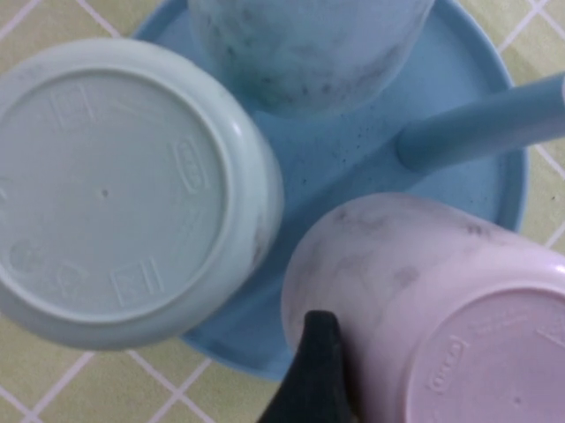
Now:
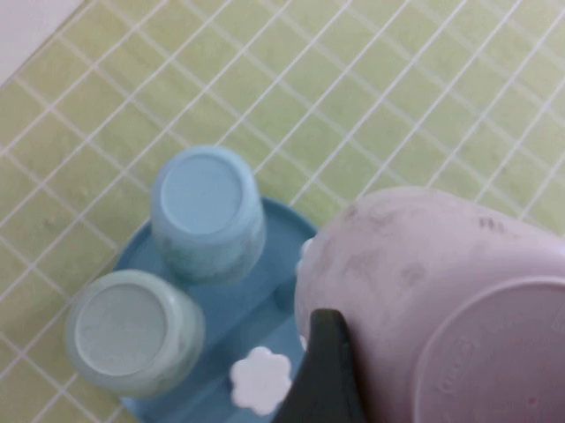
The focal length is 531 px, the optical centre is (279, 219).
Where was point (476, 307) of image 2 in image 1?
moved
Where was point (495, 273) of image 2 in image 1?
moved
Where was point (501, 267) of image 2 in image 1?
moved
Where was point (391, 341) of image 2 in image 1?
moved
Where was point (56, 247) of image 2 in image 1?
[37, 29]
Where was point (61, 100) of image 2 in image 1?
out of view
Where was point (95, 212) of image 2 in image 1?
out of view
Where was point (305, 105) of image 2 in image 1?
out of view
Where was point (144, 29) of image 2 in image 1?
out of view
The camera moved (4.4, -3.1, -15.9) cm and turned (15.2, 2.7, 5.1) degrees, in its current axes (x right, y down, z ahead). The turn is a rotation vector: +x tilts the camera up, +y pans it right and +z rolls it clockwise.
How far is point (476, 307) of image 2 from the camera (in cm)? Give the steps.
Match in image 1: it moved, so can't triangulate
Depth ≈ 8.8 cm
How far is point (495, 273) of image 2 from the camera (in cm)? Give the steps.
Match in image 1: it moved, so can't triangulate
Depth ≈ 9.0 cm
